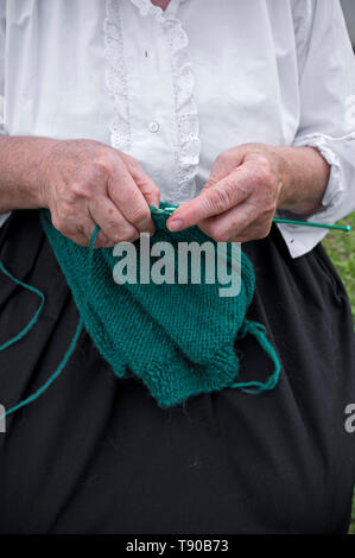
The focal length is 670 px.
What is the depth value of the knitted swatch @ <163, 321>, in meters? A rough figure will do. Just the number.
0.64
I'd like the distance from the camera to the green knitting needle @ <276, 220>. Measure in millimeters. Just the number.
638
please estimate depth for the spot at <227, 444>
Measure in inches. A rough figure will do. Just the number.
25
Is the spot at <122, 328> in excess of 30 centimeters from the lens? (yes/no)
yes
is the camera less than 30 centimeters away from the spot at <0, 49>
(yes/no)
no
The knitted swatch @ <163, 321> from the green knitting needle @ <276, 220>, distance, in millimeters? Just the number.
144
